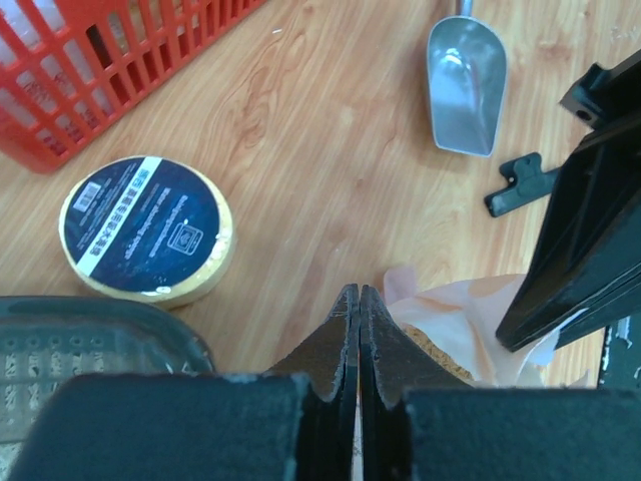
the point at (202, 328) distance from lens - 32.2 centimetres
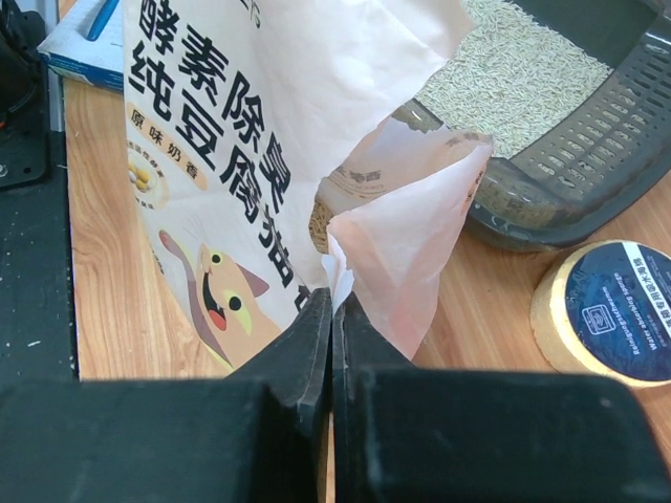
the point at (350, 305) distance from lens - 12.8 centimetres
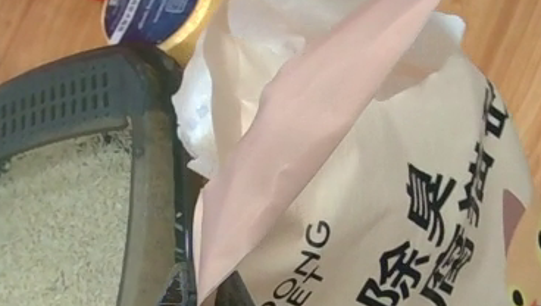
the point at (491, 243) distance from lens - 23.7 centimetres
